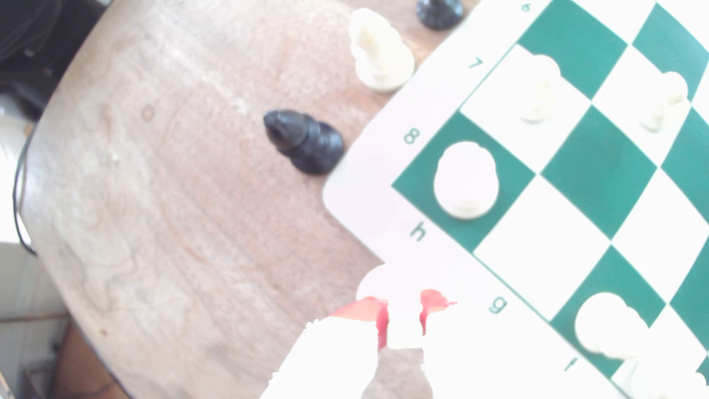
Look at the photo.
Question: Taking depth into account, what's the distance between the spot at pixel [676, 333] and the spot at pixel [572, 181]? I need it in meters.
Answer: 0.076 meters

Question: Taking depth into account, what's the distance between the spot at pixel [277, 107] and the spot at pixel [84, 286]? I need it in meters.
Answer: 0.130 meters

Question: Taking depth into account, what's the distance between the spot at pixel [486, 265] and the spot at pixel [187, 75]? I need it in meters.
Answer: 0.137 meters

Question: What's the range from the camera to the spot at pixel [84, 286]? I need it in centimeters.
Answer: 17.5 centimeters

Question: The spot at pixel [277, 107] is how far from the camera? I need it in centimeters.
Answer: 16.0 centimeters

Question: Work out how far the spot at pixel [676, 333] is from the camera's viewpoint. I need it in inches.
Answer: 5.1 inches

